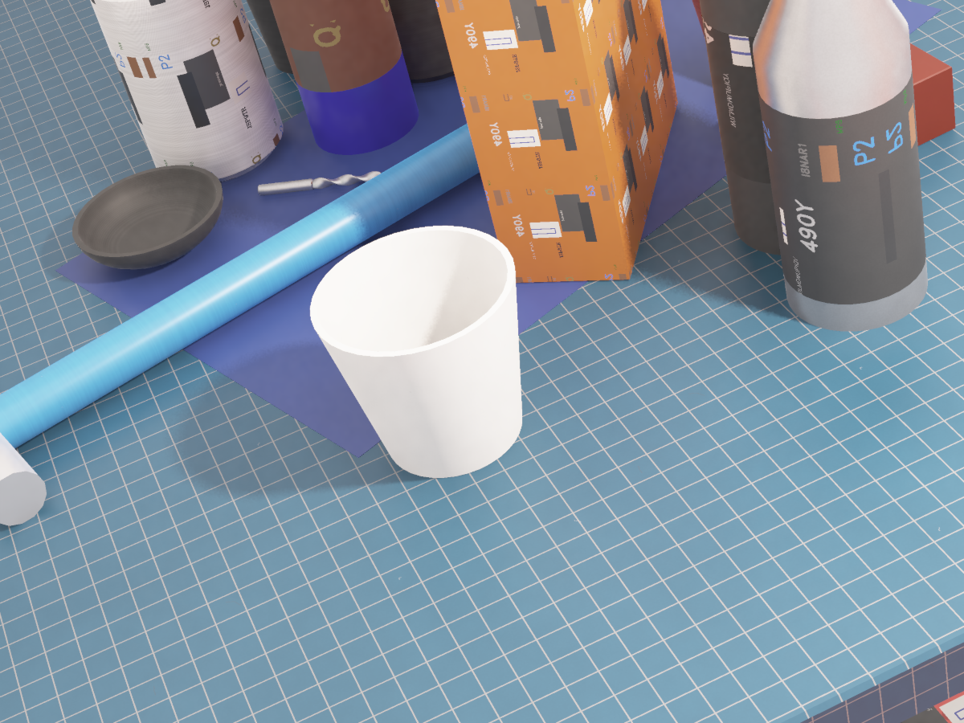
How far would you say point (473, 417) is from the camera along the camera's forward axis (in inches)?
28.57

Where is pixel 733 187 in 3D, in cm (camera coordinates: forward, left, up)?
(81.4, -11.5, 8.0)

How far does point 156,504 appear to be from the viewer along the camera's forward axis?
77.7cm

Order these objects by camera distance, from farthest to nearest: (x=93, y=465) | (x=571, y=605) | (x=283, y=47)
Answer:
(x=283, y=47) > (x=93, y=465) > (x=571, y=605)

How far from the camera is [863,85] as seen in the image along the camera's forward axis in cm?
69.0

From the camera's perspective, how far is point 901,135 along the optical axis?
2.341 ft

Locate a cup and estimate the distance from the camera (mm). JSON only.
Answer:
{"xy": [444, 381], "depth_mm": 705}

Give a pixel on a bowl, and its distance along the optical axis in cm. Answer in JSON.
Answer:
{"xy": [149, 217], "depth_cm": 95.5}

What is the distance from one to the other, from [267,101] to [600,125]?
259 millimetres

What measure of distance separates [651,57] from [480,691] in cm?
36.1

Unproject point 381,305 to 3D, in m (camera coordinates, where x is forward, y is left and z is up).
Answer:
(0.765, 0.043, 0.024)

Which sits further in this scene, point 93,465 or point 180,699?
point 93,465

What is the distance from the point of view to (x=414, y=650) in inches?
26.67

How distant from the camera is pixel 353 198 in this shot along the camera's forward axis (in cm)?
88.6

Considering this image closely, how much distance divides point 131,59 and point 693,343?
0.345 m

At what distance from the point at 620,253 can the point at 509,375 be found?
0.116 meters

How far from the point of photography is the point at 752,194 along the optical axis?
804mm

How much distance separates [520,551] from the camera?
0.706 meters

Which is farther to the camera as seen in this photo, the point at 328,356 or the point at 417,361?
the point at 328,356
